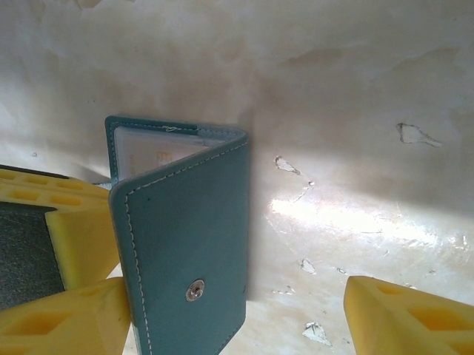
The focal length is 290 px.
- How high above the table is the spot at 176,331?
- Its height is 2.4 inches.
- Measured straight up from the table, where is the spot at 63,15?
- Its height is 0.0 inches.
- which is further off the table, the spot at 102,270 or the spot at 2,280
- The spot at 2,280 is higher.
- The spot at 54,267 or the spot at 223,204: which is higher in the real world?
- It's the spot at 54,267.
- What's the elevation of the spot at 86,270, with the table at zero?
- It's 2.9 inches up.
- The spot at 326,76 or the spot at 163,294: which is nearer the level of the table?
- It's the spot at 326,76.
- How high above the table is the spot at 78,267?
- It's 2.9 inches up.
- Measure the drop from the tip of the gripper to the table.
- The drop is 2.3 inches.
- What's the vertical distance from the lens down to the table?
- The camera is at 5.0 inches.
